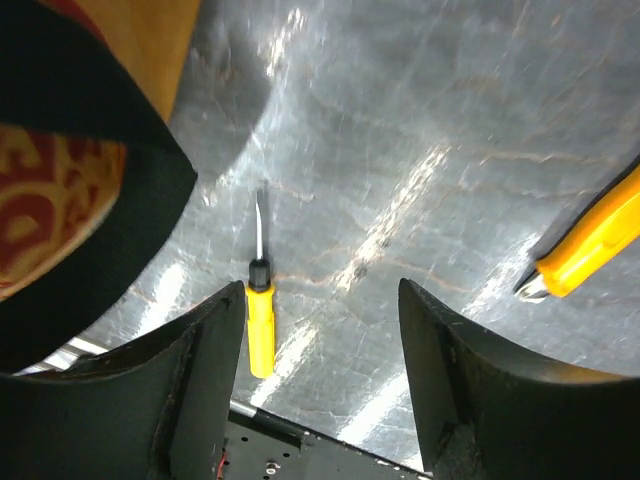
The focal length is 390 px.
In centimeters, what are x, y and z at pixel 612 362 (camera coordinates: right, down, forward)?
(21.4, 9.1, 29.0)

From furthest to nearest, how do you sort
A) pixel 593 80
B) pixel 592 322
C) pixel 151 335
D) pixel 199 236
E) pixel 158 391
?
pixel 592 322
pixel 199 236
pixel 593 80
pixel 151 335
pixel 158 391

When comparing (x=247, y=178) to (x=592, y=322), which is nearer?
(x=247, y=178)

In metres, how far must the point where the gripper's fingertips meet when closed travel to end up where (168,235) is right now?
0.078

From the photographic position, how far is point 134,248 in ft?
0.567

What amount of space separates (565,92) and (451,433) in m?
0.193

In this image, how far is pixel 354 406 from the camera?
322 mm

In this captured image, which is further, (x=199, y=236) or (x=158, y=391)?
(x=199, y=236)

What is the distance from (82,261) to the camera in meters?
0.171

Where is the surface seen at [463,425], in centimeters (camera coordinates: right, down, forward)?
(2.9, 3.9, 8.2)

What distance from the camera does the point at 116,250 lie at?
17.3 centimetres

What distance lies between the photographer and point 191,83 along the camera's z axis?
207 millimetres

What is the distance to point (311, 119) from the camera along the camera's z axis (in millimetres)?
214

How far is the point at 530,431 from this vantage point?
57 mm

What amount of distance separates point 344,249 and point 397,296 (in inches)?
2.04

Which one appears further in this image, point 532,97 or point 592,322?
point 592,322

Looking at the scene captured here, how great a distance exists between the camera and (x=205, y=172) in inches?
9.09

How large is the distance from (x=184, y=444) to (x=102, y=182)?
0.368 ft

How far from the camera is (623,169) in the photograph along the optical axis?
22.1 cm

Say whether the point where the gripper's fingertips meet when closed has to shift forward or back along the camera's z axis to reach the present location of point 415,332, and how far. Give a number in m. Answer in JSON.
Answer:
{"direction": "back", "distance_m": 0.028}

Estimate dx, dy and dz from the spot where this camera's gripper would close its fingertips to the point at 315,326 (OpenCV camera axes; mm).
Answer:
(-6, 42, 134)

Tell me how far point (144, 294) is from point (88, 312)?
0.107 m

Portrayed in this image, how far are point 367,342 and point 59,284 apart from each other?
0.198 m

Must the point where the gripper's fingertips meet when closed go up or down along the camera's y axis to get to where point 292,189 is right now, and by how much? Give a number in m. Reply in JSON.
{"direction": "up", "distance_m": 0.050}

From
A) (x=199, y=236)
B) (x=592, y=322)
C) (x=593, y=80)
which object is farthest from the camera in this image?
(x=592, y=322)

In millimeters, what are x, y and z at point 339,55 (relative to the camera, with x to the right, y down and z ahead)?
(7, -95, 199)

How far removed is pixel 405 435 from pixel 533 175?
241mm
